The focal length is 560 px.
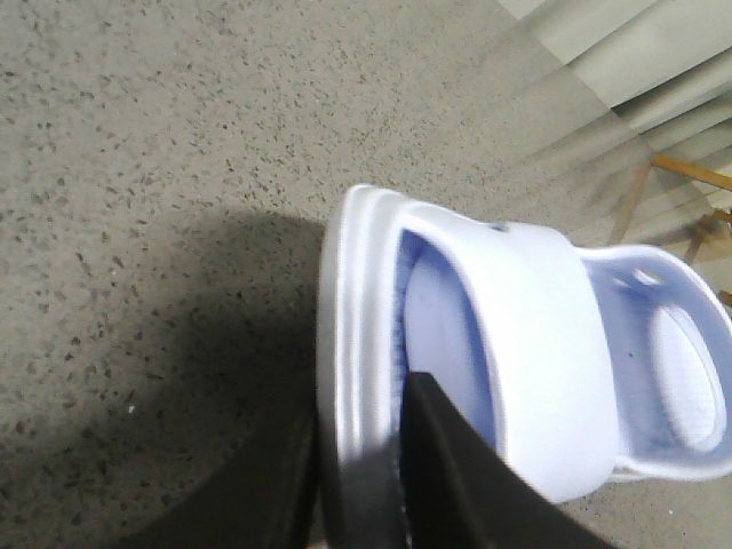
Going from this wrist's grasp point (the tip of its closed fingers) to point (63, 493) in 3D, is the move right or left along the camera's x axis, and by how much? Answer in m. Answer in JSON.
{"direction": "left", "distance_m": 0.066}

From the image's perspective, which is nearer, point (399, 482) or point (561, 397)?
point (399, 482)

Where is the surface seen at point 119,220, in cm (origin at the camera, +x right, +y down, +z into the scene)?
(-7.0, -0.9, 16.1)

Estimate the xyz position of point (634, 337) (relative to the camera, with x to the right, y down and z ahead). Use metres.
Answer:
(0.100, 0.032, 0.214)

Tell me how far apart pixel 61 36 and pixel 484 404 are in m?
0.16

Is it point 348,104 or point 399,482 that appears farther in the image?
point 348,104

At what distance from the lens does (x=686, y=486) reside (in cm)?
43.8

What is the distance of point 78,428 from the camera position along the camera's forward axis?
0.13 meters

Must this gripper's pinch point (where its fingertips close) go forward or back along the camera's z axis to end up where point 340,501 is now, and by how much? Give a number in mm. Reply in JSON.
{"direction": "back", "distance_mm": 27}

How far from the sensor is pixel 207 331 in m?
0.17

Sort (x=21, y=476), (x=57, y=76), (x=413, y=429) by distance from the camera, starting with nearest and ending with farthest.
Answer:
(x=413, y=429) < (x=21, y=476) < (x=57, y=76)

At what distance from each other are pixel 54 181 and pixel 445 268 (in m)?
0.11

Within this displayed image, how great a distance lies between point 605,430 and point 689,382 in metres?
0.07

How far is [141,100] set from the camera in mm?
183

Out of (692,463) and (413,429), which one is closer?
(413,429)

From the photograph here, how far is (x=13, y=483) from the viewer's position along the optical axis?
0.387ft

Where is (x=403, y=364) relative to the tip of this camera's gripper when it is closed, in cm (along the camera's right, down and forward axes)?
(1.0, -0.3, 3.2)

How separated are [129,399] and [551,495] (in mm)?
112

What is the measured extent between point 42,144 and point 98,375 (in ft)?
0.21

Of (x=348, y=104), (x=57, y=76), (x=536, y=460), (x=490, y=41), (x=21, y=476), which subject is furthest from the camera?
(x=490, y=41)

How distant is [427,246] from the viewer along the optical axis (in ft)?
0.50

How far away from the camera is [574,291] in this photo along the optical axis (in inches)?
6.70

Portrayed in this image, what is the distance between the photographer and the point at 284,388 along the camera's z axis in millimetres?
181

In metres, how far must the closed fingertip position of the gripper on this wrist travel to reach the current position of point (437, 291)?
0.05

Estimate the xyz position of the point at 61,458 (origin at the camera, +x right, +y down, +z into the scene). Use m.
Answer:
(-0.068, 0.046, 0.127)

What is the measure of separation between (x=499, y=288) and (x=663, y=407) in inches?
3.96

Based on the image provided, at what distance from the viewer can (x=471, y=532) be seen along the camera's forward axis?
64 mm
